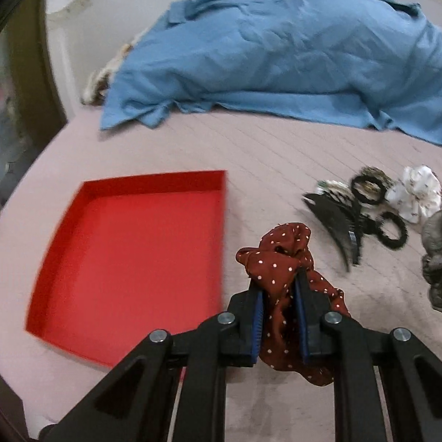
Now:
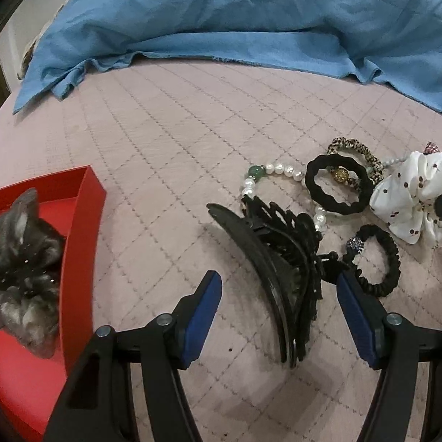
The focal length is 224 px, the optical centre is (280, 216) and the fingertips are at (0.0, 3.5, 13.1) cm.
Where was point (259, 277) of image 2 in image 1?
[331, 233]
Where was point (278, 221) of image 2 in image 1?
[340, 203]
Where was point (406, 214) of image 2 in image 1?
[408, 205]
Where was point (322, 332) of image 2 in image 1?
[365, 262]
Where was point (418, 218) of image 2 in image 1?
[415, 206]
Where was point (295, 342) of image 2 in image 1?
[353, 260]
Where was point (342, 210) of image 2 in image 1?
[371, 202]
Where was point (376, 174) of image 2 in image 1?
[389, 185]
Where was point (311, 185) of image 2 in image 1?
[353, 190]
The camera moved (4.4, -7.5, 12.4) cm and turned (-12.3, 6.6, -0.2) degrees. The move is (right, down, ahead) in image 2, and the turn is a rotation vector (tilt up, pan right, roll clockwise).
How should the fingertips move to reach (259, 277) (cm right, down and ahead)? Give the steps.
Same point in image 1: (331, 233)
Lens distortion: small
Corrected for the turn = (331, 233) rotated by (12.3, -6.6, 0.2) degrees = (305, 185)
Parallax in y = 185 - 277 = -92 px
Pixels from centre = 185 - 216 = -31 px
Depth = (focal length * move down - pixels from centre * move ahead) / parallax = (224 * (-7.5) - (-31) * 12.4) / (-92) = (-1680 - (-384.4)) / (-92) = -1295.6 / (-92) = 14.1 cm
Right of the camera: about -1.3 cm
Down from the camera: about 4.0 cm
From the fingertips = (right, down, depth) - fingertips = (-1.3, 4.0, 14.1) - (0.0, 3.5, 13.1) = (-1.3, 0.5, 1.0) cm
Between the fingers? maybe
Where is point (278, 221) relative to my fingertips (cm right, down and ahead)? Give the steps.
Same point in image 1: (340, 203)
Lens distortion: small
Corrected for the turn = (340, 203) rotated by (12.3, -6.6, 0.2) degrees = (315, 154)
Parallax in y = 154 - 221 = -67 px
Pixels from centre = 154 - 216 = -62 px
Depth = (focal length * move down - pixels from centre * move ahead) / parallax = (224 * (-7.5) - (-62) * 12.4) / (-67) = (-1680 - (-768.8)) / (-67) = -911.2 / (-67) = 13.6 cm
Right of the camera = (x - centre x) * depth / focal length = (278 - 280) * 13.6 / 224 = -0.1 cm
Down from the camera = (y - centre y) * depth / focal length = (221 - 216) * 13.6 / 224 = 0.3 cm
From the fingertips = (right, down, depth) - fingertips = (-0.1, 0.3, 13.6) - (0.0, 3.5, 13.1) = (-0.1, -3.2, 0.5) cm
Between the fingers? no
